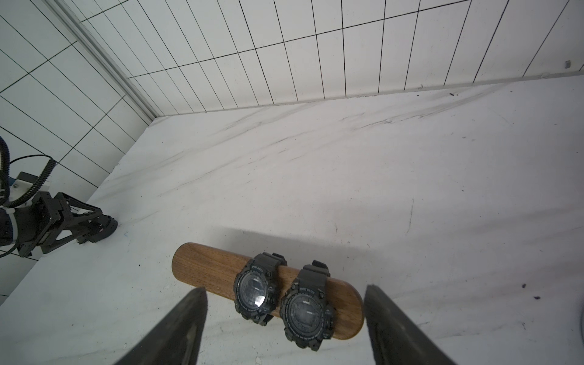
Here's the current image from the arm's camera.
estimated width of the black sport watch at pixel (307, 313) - 4.9 cm
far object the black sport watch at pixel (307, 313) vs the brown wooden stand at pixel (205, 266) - The brown wooden stand
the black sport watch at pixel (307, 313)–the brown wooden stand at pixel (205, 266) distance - 14.7 cm
